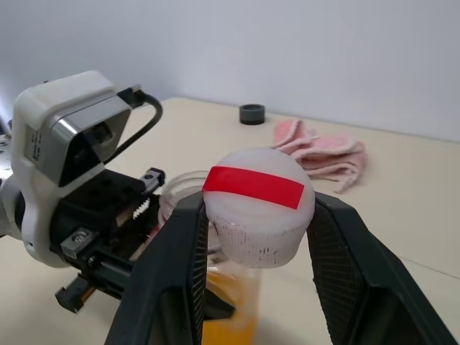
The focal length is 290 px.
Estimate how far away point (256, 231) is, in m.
0.079
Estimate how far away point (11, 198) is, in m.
0.165
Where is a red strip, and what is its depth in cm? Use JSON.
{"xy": [256, 185], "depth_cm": 8.6}
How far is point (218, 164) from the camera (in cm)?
9.5
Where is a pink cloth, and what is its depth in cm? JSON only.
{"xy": [336, 158], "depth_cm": 45.2}
